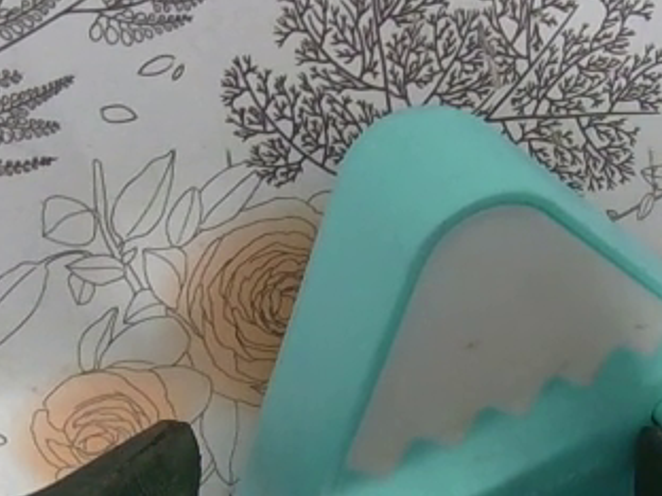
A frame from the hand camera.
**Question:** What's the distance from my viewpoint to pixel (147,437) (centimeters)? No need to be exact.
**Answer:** 14 cm

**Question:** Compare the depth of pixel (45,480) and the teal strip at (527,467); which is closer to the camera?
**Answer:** the teal strip at (527,467)

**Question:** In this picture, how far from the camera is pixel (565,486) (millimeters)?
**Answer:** 138 mm

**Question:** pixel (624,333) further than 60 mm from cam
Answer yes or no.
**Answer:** yes

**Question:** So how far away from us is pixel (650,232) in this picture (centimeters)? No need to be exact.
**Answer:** 18 cm

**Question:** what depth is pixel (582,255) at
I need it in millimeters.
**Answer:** 117 mm

